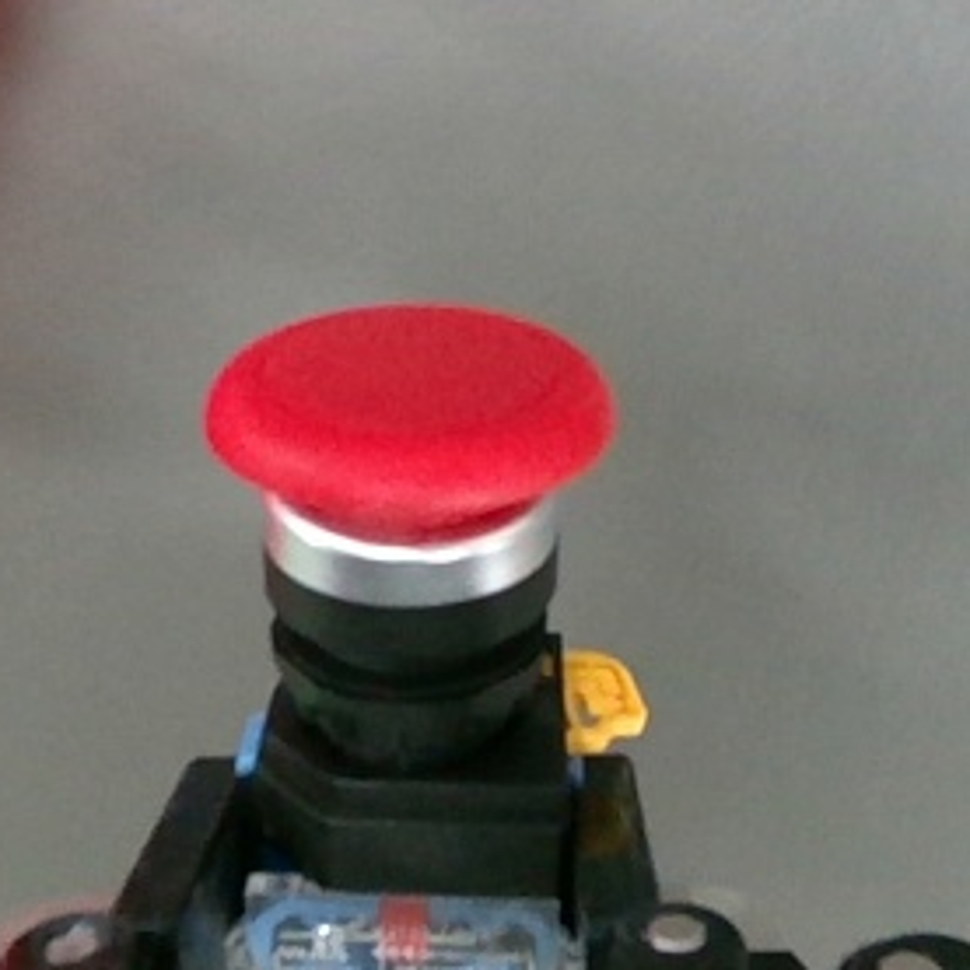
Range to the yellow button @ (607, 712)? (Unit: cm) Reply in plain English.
The camera is separated from the yellow button @ (607, 712) by 16.0 cm.
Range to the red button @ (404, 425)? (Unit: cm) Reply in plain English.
The camera is separated from the red button @ (404, 425) by 13.0 cm.
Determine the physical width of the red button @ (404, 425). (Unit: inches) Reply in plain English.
Side to side, the width of the red button @ (404, 425) is about 1.6 in.
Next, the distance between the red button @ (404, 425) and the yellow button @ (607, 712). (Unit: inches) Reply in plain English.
The 3D distance between the red button @ (404, 425) and the yellow button @ (607, 712) comes to 2.0 in.
